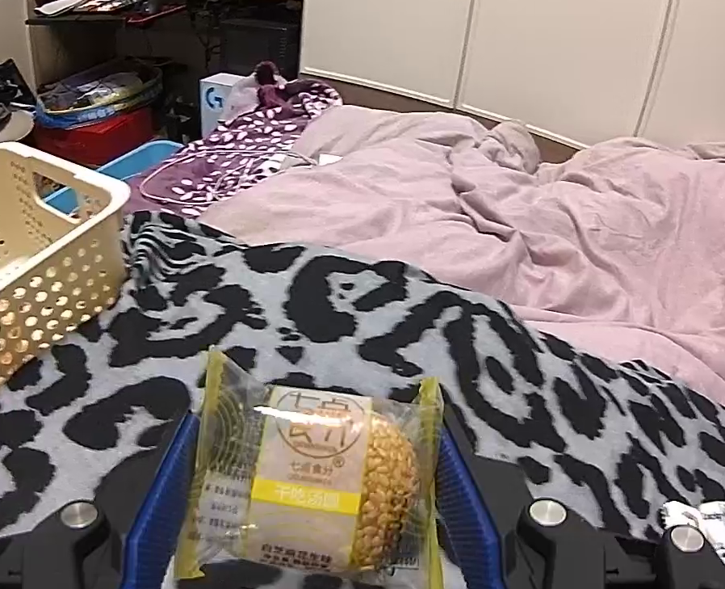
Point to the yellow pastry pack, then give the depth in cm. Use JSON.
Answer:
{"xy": [316, 475], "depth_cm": 9.5}

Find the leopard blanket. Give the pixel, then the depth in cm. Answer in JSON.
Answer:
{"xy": [598, 402], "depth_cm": 24.3}

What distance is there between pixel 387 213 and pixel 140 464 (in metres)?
0.579

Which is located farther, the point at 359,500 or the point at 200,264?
the point at 200,264

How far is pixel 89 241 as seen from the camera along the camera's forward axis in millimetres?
230

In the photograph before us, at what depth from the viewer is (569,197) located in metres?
0.753

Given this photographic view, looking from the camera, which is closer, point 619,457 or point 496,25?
point 619,457

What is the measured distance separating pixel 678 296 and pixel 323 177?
1.790 ft

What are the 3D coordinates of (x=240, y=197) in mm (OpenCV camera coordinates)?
(-159, -127, 629)

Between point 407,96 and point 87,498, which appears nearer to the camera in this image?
point 87,498

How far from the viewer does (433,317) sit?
0.280 metres

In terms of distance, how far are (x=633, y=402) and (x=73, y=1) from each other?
6.507 ft

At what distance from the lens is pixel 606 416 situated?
0.774ft

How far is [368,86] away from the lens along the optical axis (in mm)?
1228

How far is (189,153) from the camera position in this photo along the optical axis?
1004mm

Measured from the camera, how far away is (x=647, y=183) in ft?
2.370

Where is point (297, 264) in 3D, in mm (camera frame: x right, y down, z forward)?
(-40, -19, 307)

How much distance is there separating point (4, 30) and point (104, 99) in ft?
2.682

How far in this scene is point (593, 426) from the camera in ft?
0.763
